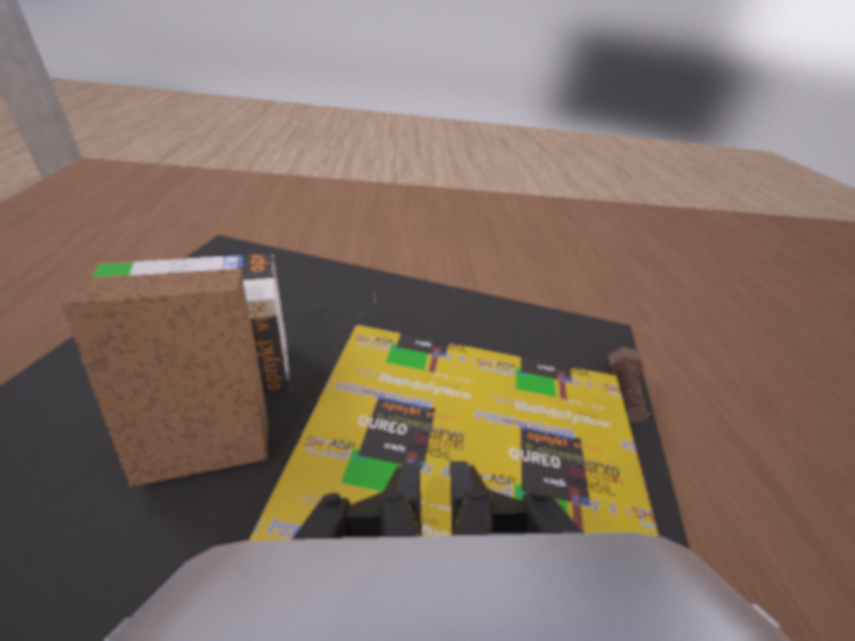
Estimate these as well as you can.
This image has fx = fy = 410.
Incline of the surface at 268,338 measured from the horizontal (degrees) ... 90
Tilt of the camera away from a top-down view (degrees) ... 51
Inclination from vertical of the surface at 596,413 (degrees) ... 90
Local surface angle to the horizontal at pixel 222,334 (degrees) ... 75
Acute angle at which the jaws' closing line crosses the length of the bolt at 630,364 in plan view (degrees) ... 75
